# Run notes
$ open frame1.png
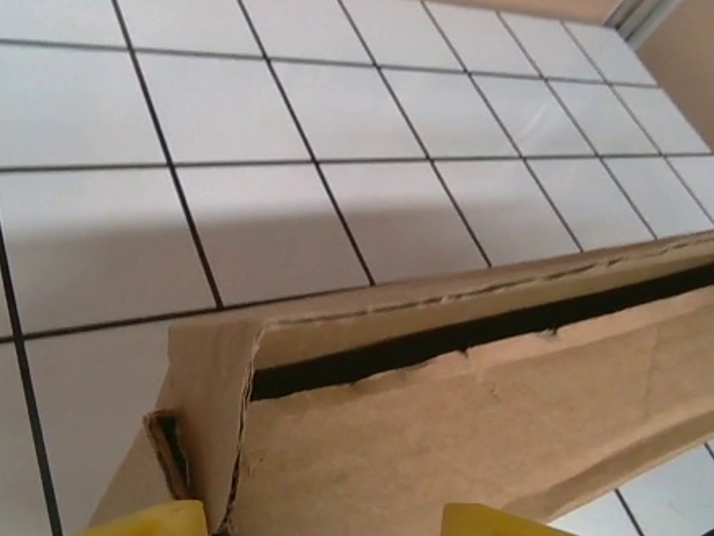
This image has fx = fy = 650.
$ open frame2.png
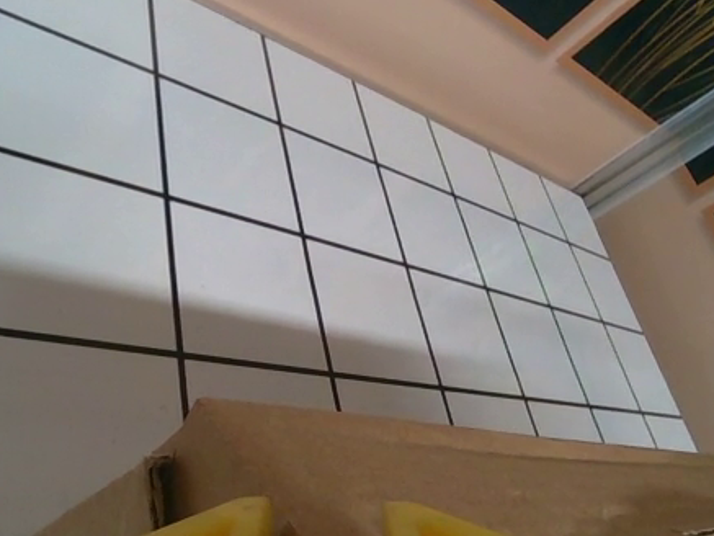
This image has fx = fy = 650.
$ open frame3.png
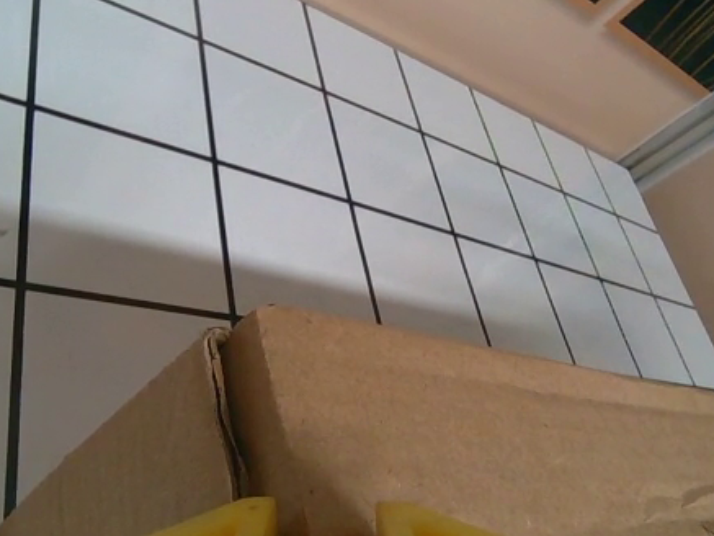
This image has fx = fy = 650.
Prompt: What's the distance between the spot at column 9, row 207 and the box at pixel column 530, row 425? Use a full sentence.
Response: The segment joining the spot at column 9, row 207 and the box at pixel column 530, row 425 has a length of 236 millimeters.

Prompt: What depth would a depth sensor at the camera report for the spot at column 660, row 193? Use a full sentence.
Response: The z-distance from the camera to the spot at column 660, row 193 is 868 millimeters.

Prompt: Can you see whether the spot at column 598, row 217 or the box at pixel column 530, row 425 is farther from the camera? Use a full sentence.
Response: Out of the spot at column 598, row 217 and the box at pixel column 530, row 425, the one further from the camera is the spot at column 598, row 217.

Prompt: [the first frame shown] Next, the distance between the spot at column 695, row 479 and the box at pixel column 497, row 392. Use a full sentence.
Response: The spot at column 695, row 479 and the box at pixel column 497, row 392 are 319 millimeters apart.

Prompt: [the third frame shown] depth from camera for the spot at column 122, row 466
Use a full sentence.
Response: The z-distance from the camera to the spot at column 122, row 466 is 128 millimeters.

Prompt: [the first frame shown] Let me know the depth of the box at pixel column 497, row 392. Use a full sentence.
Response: The distance between the lens and the box at pixel column 497, row 392 is 173 millimeters.

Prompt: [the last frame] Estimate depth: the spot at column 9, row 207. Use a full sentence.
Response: The spot at column 9, row 207 is at a depth of 269 millimeters.

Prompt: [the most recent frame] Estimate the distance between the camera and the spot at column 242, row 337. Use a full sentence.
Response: The camera depth at the spot at column 242, row 337 is 110 millimeters.

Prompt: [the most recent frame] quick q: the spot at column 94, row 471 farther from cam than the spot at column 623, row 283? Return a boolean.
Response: False

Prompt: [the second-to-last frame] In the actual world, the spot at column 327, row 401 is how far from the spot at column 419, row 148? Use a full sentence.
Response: Measured in 3D, the distance from the spot at column 327, row 401 to the spot at column 419, row 148 is 317 millimeters.

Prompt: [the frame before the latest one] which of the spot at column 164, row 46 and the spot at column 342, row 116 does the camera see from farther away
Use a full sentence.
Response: Between the spot at column 164, row 46 and the spot at column 342, row 116, the greater distance from the camera belongs to the spot at column 342, row 116.

